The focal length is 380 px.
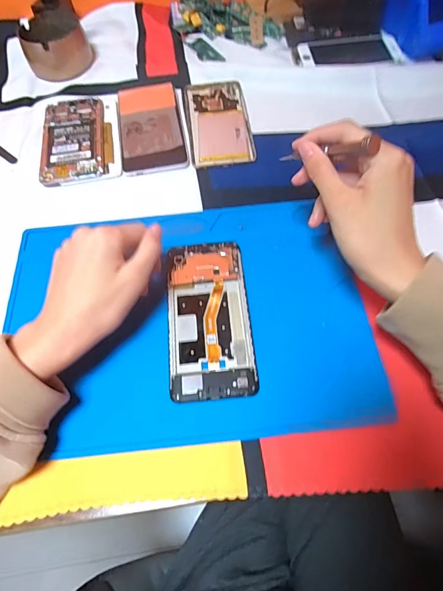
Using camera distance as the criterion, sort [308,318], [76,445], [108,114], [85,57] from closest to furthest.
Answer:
[76,445] → [308,318] → [108,114] → [85,57]

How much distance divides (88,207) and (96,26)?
13.98 inches

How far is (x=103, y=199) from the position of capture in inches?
16.60

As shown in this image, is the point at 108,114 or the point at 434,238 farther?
the point at 108,114

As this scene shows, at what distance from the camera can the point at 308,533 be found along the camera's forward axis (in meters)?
0.438

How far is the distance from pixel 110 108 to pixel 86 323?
13.58 inches

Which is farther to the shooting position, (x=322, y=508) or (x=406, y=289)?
(x=322, y=508)

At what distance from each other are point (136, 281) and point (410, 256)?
197 millimetres

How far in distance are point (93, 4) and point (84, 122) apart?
0.272 metres

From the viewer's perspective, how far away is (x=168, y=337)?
328mm

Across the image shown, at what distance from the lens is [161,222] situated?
1.298 ft

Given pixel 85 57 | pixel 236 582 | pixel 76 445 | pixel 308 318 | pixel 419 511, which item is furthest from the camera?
pixel 419 511

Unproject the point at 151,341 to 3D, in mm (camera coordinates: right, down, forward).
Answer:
(-61, 39, 328)

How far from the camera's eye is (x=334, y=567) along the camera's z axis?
0.416 metres

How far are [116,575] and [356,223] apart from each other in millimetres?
573

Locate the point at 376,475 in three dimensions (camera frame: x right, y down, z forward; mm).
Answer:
(112, 130, 275)

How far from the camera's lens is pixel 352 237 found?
26.7cm

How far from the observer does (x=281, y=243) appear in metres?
0.377

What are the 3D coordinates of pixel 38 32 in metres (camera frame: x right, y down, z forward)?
(-0.258, -0.370, 0.534)

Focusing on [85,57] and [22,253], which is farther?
[85,57]

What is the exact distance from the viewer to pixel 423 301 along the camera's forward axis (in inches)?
9.91

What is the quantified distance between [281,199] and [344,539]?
381 millimetres

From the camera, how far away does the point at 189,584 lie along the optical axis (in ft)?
1.440
